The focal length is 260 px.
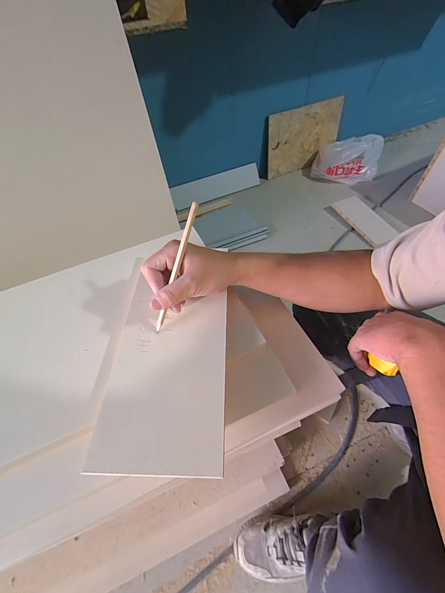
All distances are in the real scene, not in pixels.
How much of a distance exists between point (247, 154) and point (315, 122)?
1.270ft

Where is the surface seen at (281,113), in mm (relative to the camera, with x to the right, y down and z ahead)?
(294, -905, 1265)

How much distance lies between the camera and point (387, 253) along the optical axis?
339mm

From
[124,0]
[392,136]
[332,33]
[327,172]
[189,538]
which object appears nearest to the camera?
[189,538]

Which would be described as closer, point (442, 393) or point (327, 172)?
point (442, 393)

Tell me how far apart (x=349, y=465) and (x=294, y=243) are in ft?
2.775

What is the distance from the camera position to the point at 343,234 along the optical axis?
1144 mm

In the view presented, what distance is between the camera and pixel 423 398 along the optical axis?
9.18 inches

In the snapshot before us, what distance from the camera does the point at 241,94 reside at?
43.31 inches

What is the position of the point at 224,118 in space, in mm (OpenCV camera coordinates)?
(10, -819, 1177)

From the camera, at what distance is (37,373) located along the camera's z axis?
32.1 cm

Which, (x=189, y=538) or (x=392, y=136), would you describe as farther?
(x=392, y=136)

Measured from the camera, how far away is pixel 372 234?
3.673 ft

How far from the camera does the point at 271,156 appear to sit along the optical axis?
1.386 meters

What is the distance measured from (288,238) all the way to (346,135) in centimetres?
93.0

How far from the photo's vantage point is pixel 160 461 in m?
0.243

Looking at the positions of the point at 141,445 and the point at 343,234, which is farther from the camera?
the point at 343,234

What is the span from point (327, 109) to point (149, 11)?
103.2 centimetres

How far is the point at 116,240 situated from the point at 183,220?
337 millimetres

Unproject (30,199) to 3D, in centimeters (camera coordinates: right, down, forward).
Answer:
(-64.6, -32.8, 86.1)

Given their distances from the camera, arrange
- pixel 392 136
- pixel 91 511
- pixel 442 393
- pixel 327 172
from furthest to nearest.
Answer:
pixel 392 136 → pixel 327 172 → pixel 91 511 → pixel 442 393

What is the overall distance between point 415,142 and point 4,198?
2.136 metres

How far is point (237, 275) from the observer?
320 mm
